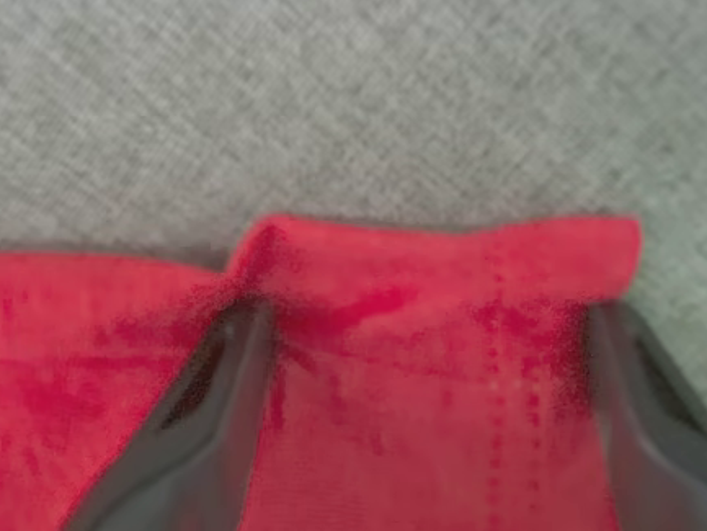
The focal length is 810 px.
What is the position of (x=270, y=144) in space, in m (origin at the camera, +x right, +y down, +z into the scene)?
(-0.011, -0.016, 0.106)

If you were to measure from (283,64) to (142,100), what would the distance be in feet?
0.063

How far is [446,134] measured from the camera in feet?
0.339

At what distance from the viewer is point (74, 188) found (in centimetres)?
11.1

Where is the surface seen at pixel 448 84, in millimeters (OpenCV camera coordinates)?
(12, -23, 102)

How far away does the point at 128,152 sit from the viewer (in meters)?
0.109

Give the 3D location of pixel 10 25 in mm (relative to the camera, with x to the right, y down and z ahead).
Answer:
(-44, -31, 107)

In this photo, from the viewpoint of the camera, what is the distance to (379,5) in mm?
101

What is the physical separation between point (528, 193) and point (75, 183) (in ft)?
0.199

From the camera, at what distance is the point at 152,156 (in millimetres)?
108

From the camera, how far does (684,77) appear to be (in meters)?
0.097

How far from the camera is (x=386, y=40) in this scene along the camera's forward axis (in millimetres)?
102

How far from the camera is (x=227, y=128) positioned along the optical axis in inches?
4.19

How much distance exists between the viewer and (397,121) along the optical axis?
10.4cm
